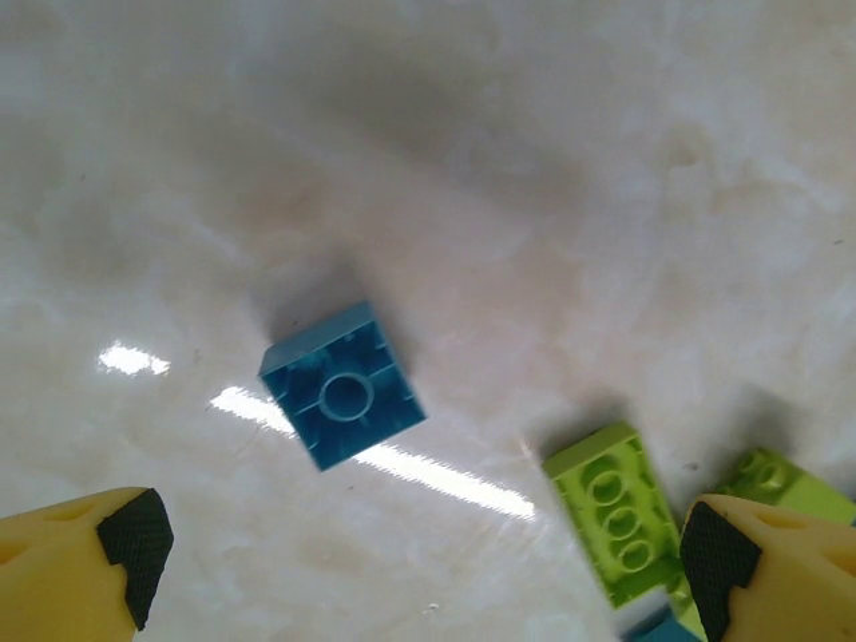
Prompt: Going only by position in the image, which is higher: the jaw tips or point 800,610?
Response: the jaw tips

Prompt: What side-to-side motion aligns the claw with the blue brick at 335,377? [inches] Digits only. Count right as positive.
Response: -0.9

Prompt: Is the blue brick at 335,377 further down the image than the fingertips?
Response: no

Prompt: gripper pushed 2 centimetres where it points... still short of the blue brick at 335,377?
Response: yes

